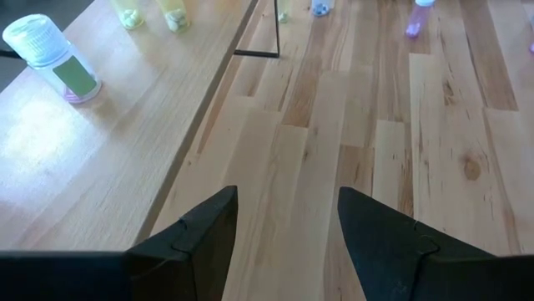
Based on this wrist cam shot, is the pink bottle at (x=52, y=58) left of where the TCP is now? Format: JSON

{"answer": true}

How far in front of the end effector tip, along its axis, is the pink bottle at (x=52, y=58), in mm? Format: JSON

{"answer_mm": 107}

